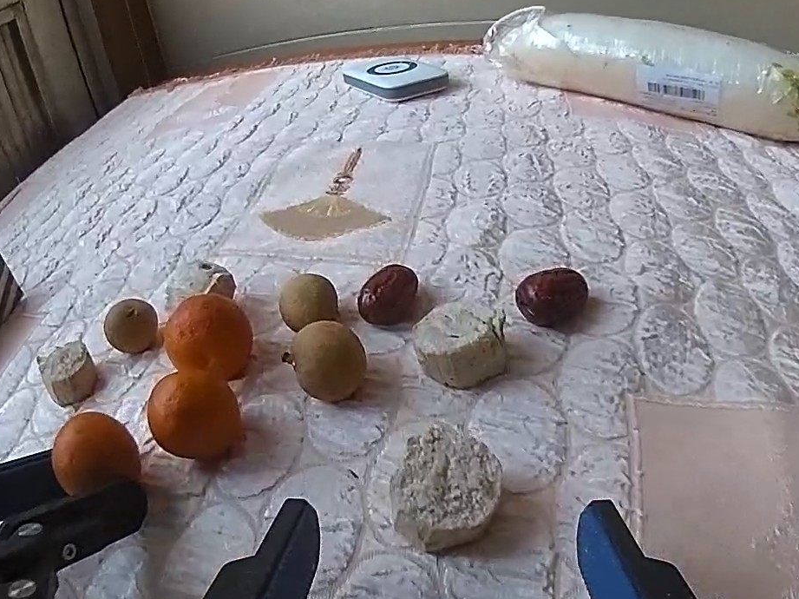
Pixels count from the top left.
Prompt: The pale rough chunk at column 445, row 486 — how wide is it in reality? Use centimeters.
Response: 2.8 centimeters.

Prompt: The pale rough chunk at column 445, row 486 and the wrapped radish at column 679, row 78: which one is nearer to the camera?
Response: The pale rough chunk.

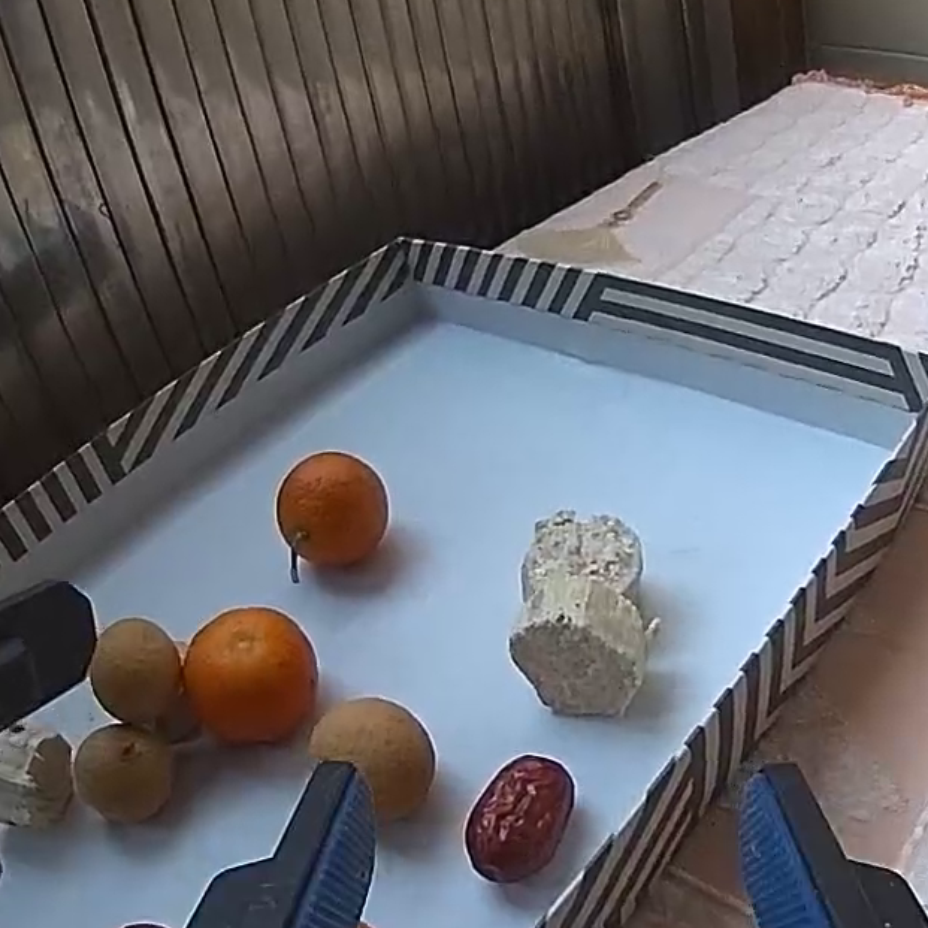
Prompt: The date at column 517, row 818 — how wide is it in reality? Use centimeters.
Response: 2.0 centimeters.

